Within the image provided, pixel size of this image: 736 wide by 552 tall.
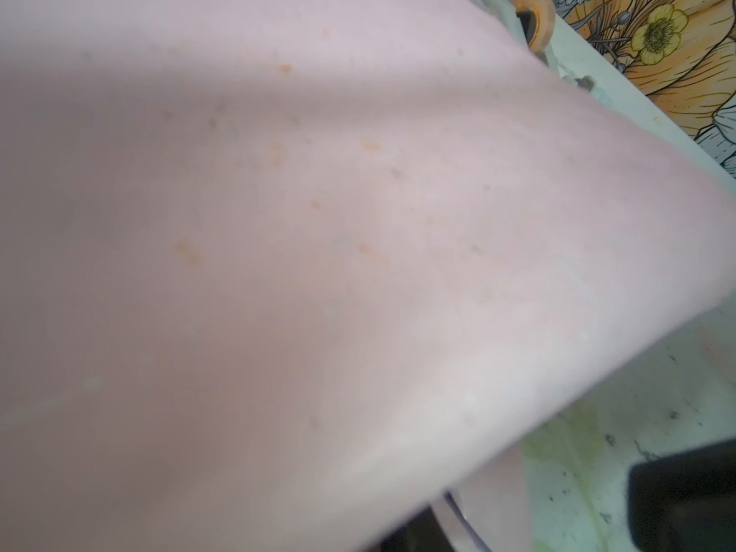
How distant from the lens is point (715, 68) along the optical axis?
405 mm

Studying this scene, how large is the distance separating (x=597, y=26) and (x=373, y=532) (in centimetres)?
69.5

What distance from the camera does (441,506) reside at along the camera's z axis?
0.103m

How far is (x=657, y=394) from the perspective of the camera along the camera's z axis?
6.36 inches

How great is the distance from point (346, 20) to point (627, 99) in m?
0.472

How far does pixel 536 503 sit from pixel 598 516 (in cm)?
2.8

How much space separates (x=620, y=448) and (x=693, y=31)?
0.563 metres

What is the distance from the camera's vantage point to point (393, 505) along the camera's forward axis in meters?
0.052

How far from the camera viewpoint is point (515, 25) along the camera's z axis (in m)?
0.217

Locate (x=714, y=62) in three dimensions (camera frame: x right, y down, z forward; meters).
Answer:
(0.452, -0.260, 0.405)

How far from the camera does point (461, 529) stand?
0.103 meters

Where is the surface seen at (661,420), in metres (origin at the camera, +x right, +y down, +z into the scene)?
(0.141, 0.065, 0.155)

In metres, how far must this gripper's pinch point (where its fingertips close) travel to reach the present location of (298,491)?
0.053

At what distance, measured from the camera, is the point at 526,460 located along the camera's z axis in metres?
0.122

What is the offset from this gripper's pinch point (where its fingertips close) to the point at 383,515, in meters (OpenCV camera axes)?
(0.005, -0.011, -0.043)

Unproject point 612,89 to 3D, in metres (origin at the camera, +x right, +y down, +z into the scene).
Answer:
(0.299, -0.213, 0.377)

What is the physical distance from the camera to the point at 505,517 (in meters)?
0.109

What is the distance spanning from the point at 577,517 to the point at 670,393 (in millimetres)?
96

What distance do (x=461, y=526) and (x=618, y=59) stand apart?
2.123 feet

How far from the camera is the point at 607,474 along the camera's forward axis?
0.131m
